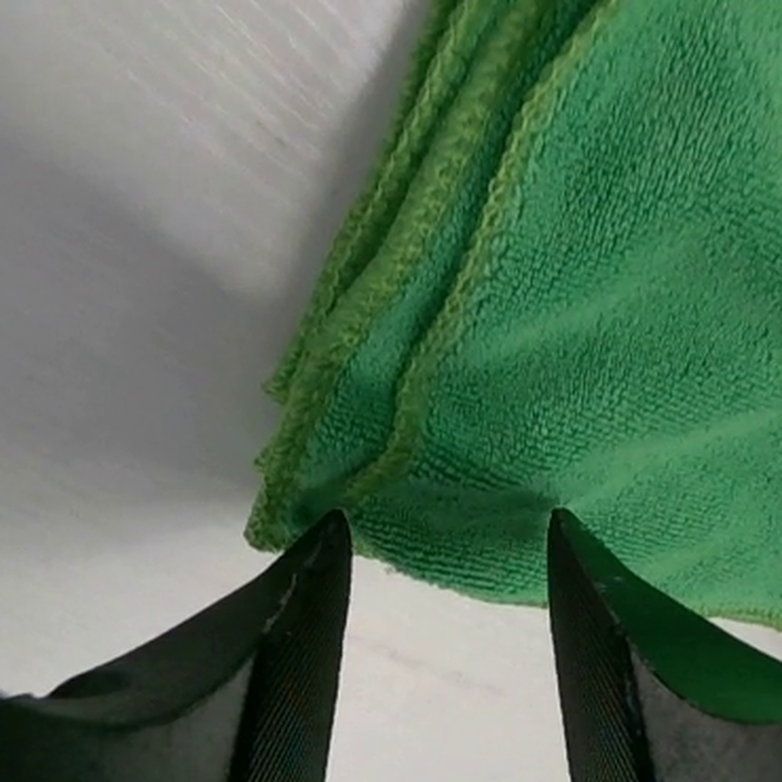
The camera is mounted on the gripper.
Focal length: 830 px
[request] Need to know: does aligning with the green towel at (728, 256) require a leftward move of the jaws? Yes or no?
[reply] No.
